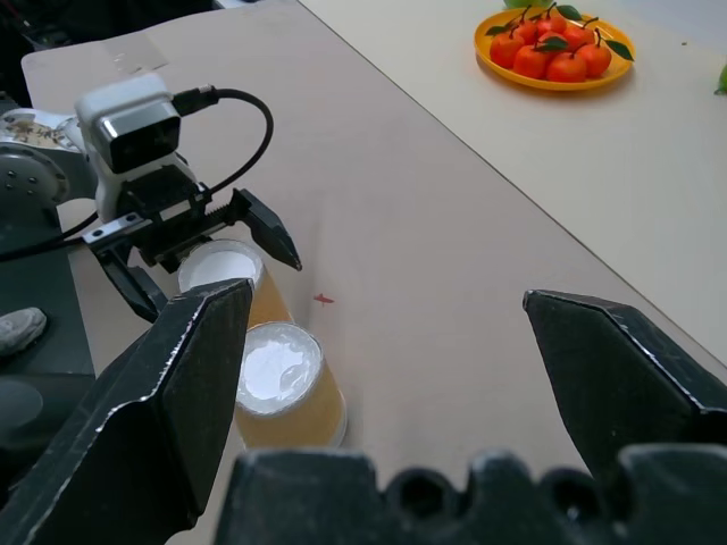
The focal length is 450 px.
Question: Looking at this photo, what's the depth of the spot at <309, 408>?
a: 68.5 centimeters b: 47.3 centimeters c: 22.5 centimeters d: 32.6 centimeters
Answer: c

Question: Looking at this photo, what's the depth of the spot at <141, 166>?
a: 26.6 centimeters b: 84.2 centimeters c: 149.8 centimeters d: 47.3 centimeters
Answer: a

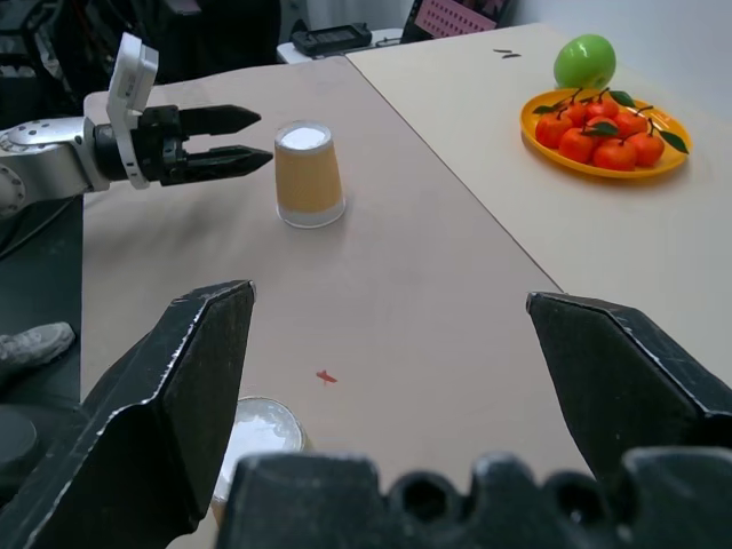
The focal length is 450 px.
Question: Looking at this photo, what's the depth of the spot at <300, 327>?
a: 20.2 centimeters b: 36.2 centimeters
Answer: b

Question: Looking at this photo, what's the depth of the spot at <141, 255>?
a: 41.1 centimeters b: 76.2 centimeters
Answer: a

